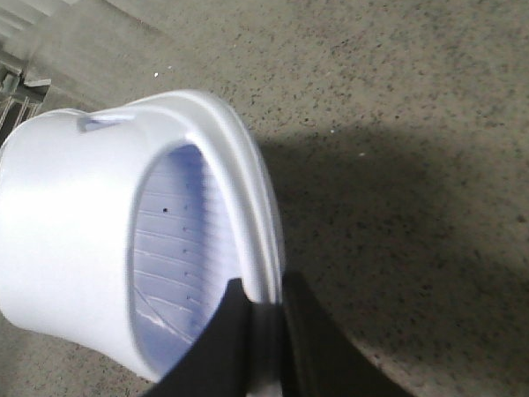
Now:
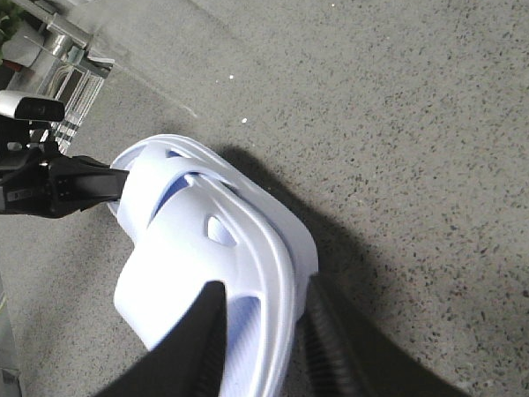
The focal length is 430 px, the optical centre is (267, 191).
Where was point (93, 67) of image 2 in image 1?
[31, 93]
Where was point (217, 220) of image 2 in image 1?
moved
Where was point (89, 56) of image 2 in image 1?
[25, 83]
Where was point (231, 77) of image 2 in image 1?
[168, 69]
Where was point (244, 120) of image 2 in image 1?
hidden
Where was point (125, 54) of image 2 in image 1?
[60, 72]
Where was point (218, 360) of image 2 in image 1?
on the gripper
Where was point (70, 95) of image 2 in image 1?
[9, 126]
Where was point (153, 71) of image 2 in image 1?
[90, 82]
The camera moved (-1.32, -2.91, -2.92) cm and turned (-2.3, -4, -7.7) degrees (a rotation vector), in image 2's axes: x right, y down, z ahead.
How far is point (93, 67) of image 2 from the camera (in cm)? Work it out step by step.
In image 1: (31, 93)
Lens distortion: small
With the camera's turn undone = (31, 93) rotated by (2.3, 4, 7.7) degrees = (82, 50)
Disparity in y = 50 - 67 = -17 px
Pixels from centre = 50 - 191 = -141 px
Depth = (focal length × move down - pixels from centre × move ahead) / disparity = (430 × (-2.91) - (-141) × (-2.92)) / (-17) = (-1251.3 - 411.72) / (-17) = -1663.02 / (-17) = 97.8 cm
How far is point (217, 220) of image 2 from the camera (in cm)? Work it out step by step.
In image 1: it moved, so can't triangulate
Depth by eye ≈ 25.9 cm
